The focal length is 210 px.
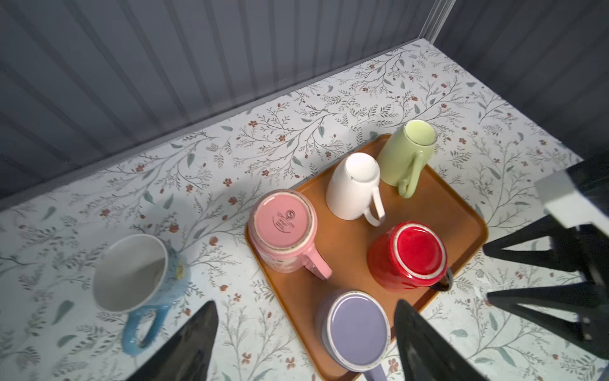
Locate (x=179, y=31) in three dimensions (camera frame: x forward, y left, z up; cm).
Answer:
(35.5, 20.9, 24.7)

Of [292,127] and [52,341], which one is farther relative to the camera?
[292,127]

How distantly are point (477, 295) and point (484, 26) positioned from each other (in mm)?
639

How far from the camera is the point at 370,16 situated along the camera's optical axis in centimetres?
53.3

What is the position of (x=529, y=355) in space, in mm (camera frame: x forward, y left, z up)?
(316, -336, -230)

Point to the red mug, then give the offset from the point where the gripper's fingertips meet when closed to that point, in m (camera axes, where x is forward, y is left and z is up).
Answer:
(406,257), offset (0.187, -0.135, -0.033)

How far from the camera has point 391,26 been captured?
594 millimetres

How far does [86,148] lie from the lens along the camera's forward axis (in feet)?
1.363

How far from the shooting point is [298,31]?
463 millimetres

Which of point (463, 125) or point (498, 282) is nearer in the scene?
point (498, 282)

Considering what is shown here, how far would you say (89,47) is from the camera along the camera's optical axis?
0.314 metres

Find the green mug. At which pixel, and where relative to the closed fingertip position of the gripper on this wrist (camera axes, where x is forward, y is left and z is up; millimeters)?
(406,151), offset (260, -170, 111)

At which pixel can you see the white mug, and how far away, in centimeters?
(354, 184), 31.2 centimeters

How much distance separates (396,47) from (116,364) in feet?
2.893

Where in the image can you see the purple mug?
(357, 326)

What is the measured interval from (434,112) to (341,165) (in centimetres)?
35.8

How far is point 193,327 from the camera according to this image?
0.253ft

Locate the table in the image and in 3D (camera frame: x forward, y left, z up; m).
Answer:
(230,148), at (0.449, 0.155, 0.082)

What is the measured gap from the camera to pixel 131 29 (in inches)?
12.72

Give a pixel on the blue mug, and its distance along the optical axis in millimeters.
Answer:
(132,273), 294 millimeters

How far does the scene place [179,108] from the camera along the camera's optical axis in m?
0.453

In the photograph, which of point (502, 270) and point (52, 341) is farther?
point (502, 270)

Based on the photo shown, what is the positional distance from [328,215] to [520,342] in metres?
0.341
